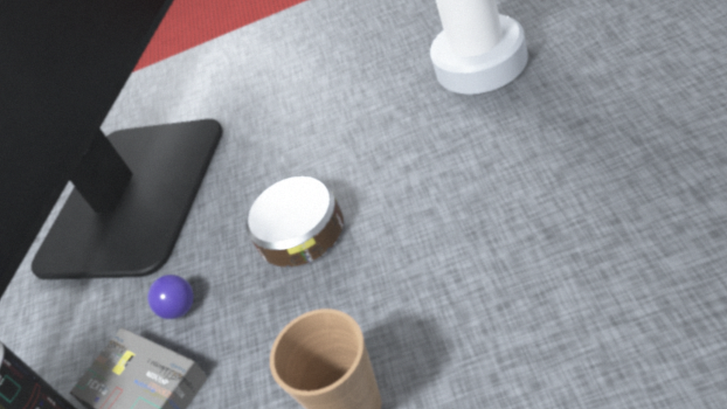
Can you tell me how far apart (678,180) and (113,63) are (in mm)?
555

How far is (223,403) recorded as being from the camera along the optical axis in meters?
0.594

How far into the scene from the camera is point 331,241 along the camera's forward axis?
0.663 m

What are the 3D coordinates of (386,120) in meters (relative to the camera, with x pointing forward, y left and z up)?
(0.768, -0.022, 0.085)

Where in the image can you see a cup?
[322,364]

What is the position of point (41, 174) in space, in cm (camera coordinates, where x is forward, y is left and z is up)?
(67.5, 29.7, 2.7)

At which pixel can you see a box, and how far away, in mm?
(139, 385), 595 mm

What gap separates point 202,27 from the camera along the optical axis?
2.774 m

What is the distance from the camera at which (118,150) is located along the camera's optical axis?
2.828ft

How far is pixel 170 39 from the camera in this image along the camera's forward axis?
2792mm

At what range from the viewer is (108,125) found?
3.033 feet

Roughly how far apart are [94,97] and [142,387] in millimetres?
316

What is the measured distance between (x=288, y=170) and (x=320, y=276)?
5.95 inches

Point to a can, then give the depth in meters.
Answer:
(15, 406), 0.524 meters

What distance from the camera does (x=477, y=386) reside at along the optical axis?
543mm

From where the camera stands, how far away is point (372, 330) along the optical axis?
1.971 feet
